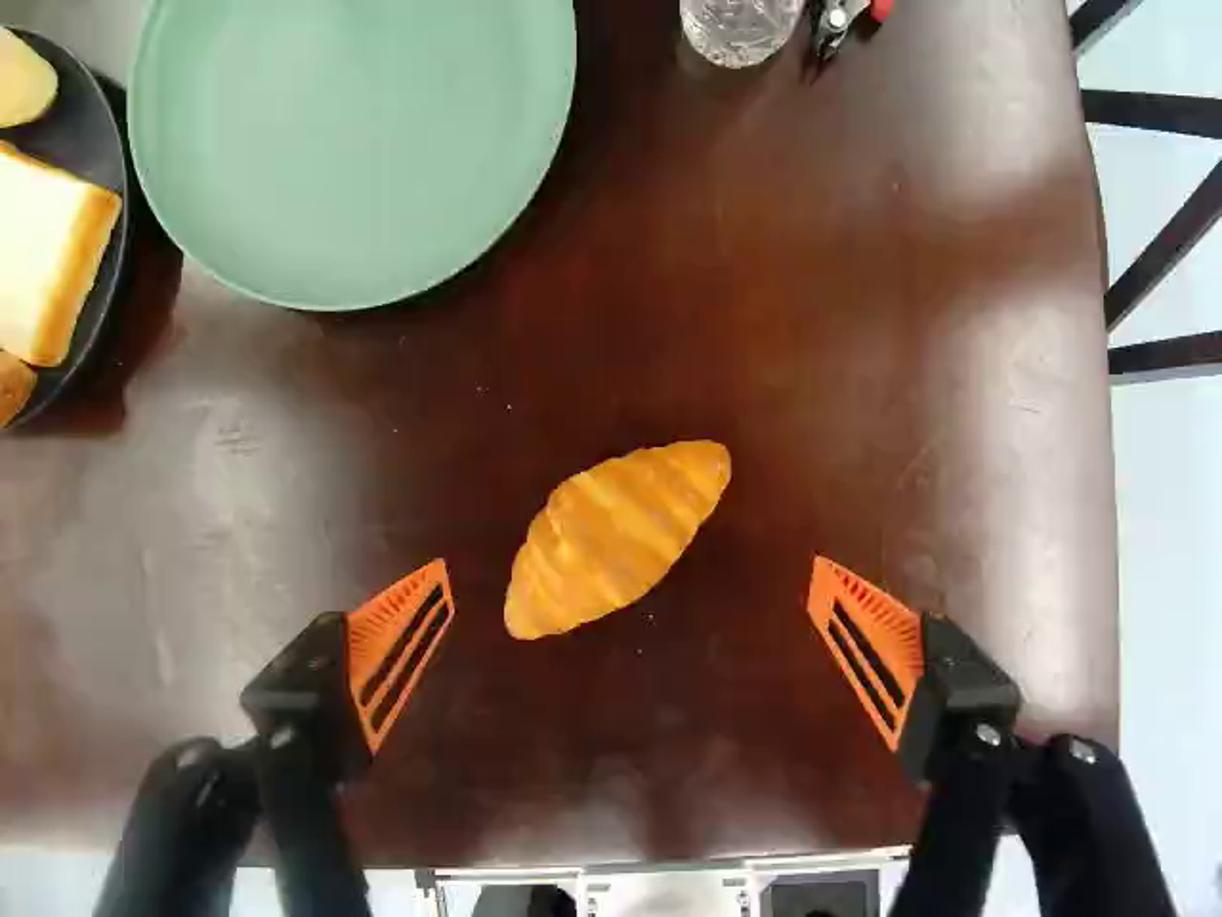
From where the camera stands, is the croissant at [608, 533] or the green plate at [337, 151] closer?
The croissant.
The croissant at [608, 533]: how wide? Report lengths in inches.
Roughly 2.5 in.
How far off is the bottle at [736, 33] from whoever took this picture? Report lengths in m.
Roughly 0.213 m.
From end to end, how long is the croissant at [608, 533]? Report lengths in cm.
Roughly 11.8 cm.
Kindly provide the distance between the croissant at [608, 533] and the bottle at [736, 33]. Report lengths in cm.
Roughly 24.6 cm.
